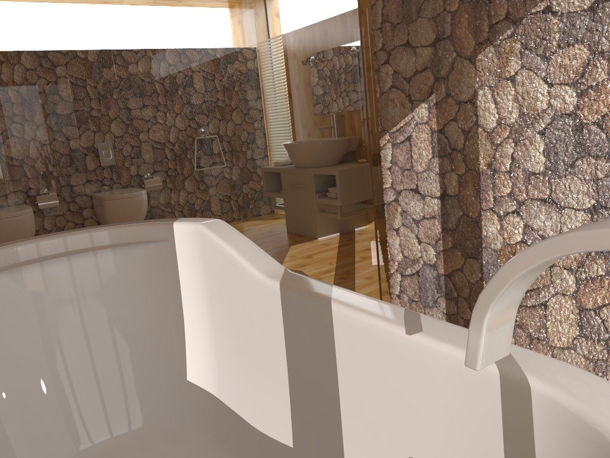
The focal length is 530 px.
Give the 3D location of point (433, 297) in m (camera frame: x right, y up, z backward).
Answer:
(0.55, -0.30, -2.27)

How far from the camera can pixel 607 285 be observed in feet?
5.36

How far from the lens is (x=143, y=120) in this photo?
4.79m

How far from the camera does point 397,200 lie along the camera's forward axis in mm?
2331

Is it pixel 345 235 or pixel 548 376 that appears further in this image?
pixel 345 235

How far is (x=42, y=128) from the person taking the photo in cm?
433

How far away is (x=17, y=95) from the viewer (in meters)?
4.20

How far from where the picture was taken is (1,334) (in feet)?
4.82

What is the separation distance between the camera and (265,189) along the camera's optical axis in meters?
4.81

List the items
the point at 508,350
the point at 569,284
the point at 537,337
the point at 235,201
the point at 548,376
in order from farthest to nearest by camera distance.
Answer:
the point at 235,201 → the point at 537,337 → the point at 569,284 → the point at 548,376 → the point at 508,350

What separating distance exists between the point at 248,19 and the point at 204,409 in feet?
14.8

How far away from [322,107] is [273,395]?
369 cm

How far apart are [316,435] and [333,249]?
109 inches

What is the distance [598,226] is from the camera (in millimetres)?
244

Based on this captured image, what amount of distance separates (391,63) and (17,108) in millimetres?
3343

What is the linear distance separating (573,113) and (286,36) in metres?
3.73

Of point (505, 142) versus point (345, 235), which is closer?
point (505, 142)

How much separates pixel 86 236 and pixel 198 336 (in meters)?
0.46

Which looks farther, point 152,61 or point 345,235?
point 152,61

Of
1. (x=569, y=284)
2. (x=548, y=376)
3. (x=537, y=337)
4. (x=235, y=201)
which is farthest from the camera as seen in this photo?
(x=235, y=201)

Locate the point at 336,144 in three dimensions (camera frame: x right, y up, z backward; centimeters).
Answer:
(25, 67, -416)

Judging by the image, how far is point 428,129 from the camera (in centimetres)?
210

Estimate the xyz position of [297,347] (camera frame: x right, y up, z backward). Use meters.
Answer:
(-0.02, -0.27, -1.19)
